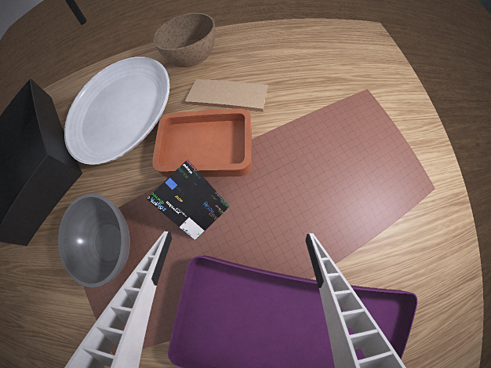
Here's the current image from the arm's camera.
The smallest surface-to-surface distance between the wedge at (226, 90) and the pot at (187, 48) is 32 mm.
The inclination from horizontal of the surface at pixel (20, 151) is 0 deg.
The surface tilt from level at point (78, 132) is 29 deg.
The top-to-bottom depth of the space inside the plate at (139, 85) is 23 mm.
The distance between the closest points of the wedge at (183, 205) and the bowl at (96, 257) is 48 mm.
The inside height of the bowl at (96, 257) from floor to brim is 49 mm.
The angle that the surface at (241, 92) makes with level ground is 9 deg.
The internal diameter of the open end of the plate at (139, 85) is 216 mm.
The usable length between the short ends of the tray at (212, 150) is 117 mm.
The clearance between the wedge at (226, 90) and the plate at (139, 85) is 27 mm.
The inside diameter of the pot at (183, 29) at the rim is 106 mm.
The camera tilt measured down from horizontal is 73 deg.
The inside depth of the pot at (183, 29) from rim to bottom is 56 mm.
